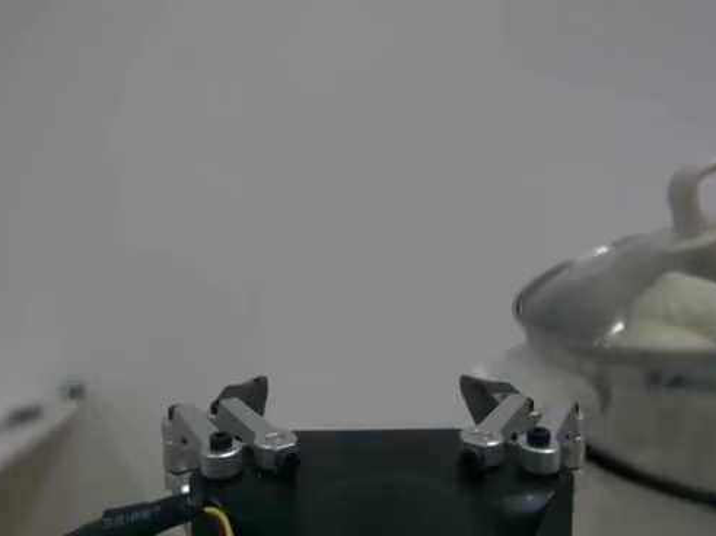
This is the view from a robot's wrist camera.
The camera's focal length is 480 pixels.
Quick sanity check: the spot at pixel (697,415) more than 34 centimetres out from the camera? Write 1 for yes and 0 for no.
0
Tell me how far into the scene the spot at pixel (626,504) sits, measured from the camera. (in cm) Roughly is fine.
About 25 centimetres.
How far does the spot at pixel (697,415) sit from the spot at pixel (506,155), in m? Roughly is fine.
About 0.43 metres.
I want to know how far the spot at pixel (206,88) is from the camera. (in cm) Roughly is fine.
About 57 centimetres.
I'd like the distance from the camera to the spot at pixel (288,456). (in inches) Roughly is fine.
About 6 inches.
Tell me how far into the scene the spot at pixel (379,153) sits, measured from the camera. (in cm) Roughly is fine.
About 58 centimetres.
